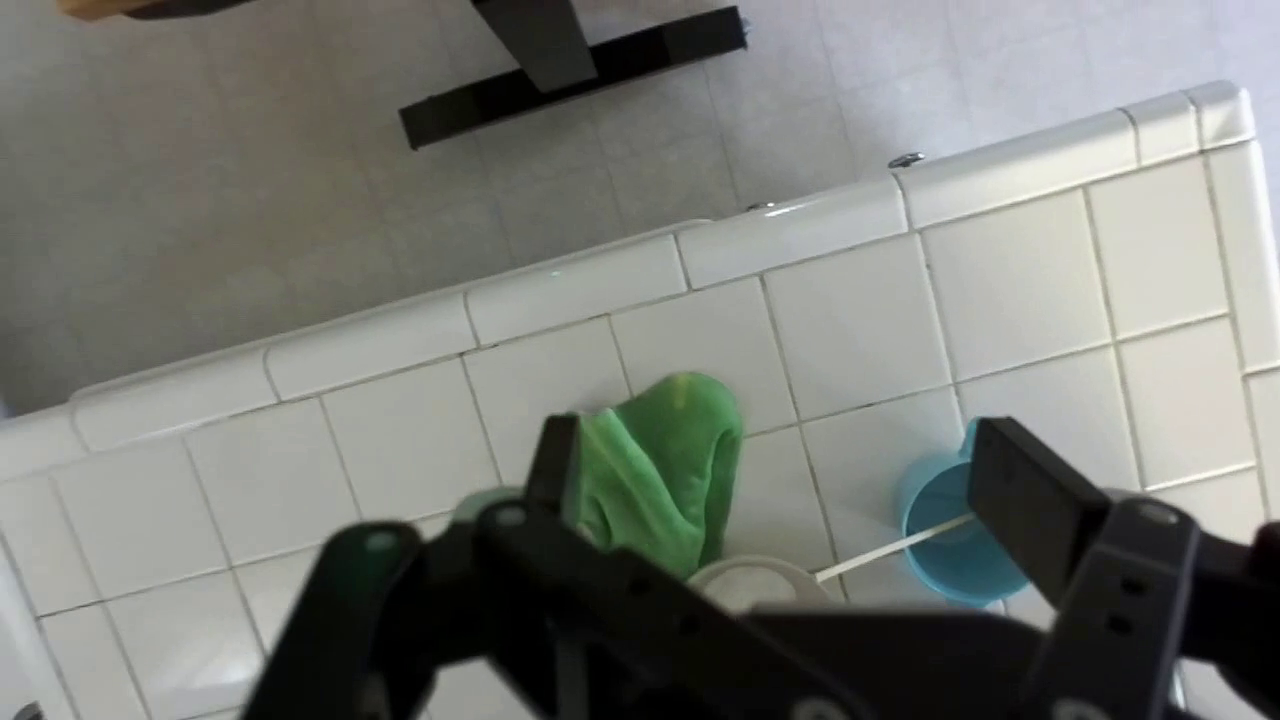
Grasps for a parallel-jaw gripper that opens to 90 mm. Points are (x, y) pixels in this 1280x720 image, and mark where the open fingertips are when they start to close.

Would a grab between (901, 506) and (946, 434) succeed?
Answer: Yes

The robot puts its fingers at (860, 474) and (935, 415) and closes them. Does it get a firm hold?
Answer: No

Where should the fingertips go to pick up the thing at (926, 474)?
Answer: [[900, 454], [936, 484]]

